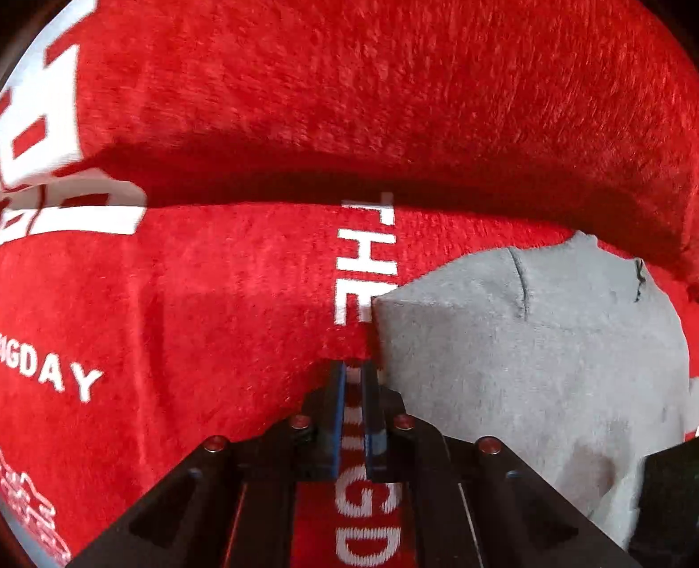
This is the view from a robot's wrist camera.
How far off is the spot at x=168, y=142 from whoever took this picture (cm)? About 13.1 cm
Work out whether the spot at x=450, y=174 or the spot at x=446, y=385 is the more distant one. The spot at x=450, y=174
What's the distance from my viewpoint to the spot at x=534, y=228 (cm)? About 19.6 cm
